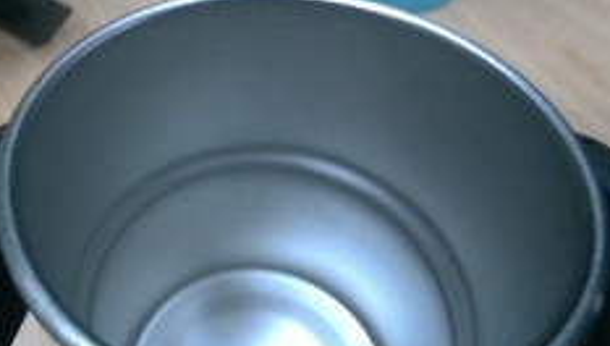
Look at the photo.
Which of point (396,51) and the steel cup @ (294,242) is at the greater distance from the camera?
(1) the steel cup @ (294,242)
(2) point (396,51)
(1) the steel cup @ (294,242)

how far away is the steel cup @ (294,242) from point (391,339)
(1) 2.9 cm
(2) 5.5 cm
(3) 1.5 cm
(1) 2.9 cm

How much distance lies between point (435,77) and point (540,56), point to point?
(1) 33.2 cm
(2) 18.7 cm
(2) 18.7 cm

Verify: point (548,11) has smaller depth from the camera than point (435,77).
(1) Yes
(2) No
(2) No

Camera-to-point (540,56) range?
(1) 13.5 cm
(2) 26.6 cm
(2) 26.6 cm

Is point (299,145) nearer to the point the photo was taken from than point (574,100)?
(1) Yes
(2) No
(1) Yes

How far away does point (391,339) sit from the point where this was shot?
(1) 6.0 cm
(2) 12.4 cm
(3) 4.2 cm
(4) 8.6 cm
(2) 12.4 cm

